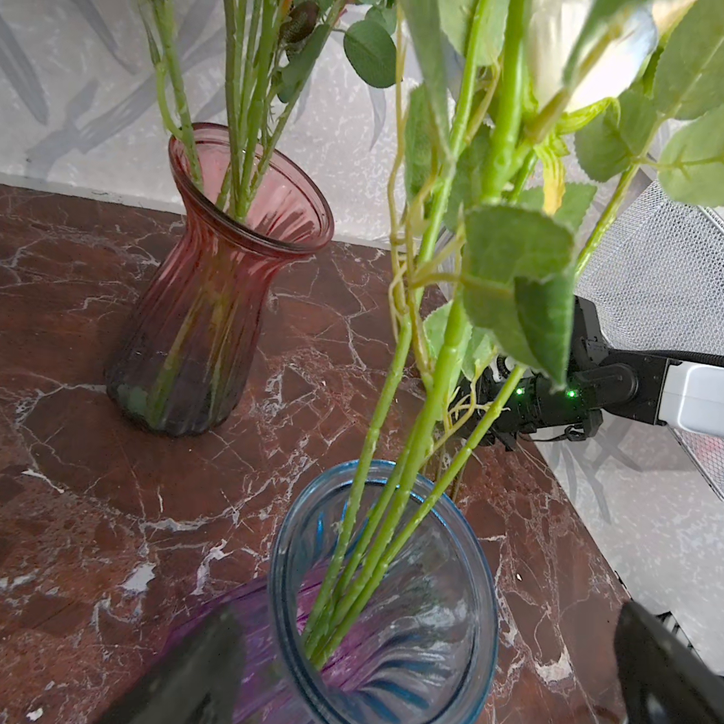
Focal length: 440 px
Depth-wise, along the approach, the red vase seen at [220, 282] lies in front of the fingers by 21.7 centimetres.
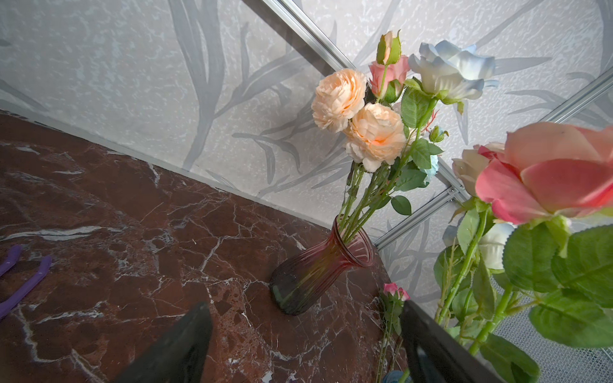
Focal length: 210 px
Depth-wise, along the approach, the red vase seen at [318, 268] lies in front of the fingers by 23.4 centimetres.
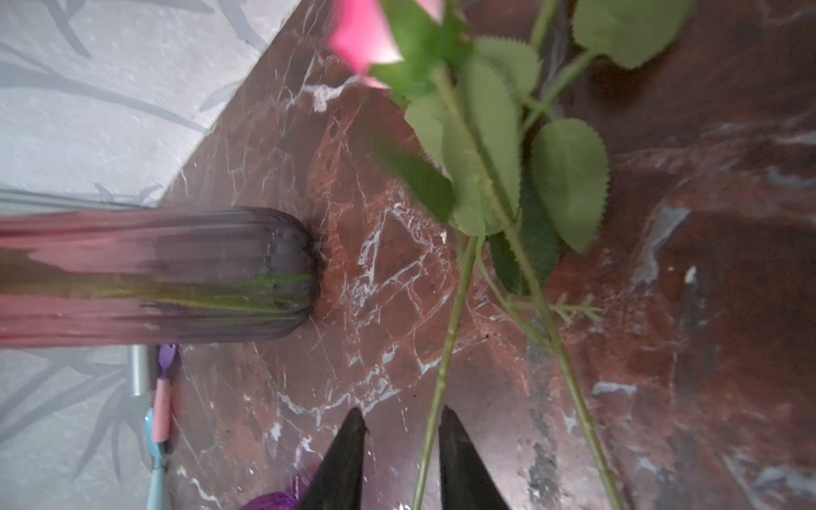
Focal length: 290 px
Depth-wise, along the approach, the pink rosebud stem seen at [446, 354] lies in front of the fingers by 6.1 centimetres.
